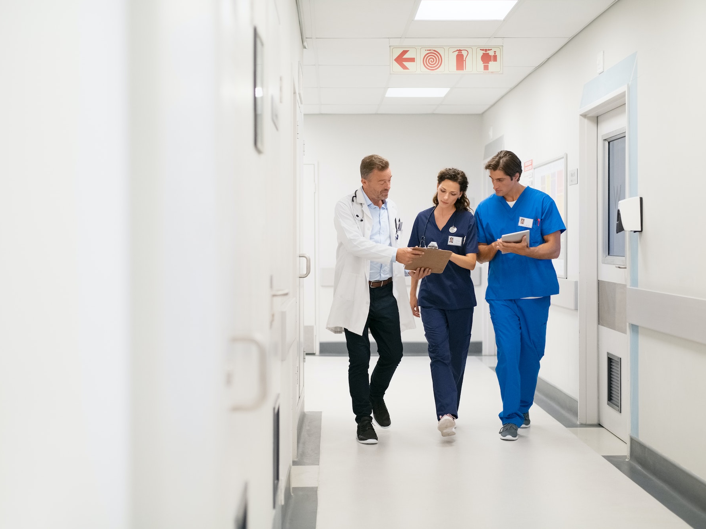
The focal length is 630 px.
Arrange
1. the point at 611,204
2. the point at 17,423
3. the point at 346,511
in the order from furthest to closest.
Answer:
the point at 611,204, the point at 346,511, the point at 17,423

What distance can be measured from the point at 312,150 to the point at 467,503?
5.04 meters

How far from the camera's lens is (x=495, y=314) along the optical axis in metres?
3.81

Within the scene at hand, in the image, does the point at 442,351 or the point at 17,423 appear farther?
the point at 442,351

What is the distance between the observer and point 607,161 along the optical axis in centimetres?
415

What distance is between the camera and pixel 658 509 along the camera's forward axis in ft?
8.99

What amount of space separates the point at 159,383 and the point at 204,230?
0.24 m

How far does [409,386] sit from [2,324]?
4647mm

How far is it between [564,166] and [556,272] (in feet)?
2.65

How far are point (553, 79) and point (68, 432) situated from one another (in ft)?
15.4

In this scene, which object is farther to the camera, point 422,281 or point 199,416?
point 422,281

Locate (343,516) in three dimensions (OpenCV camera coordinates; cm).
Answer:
(-4, 107, 267)

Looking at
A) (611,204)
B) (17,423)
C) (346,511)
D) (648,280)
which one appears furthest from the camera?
(611,204)

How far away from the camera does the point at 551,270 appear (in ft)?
12.3

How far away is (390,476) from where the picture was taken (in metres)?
3.15

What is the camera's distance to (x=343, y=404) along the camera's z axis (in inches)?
188

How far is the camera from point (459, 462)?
10.9 ft

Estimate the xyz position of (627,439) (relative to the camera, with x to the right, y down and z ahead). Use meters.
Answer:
(1.52, 0.97, 3.46)

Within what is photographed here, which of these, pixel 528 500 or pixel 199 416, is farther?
pixel 528 500

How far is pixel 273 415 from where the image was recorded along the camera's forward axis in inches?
74.0

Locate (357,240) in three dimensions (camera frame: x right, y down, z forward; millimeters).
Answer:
(25, -136, 3545)

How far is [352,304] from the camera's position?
3647 mm

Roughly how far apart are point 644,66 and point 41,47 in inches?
128
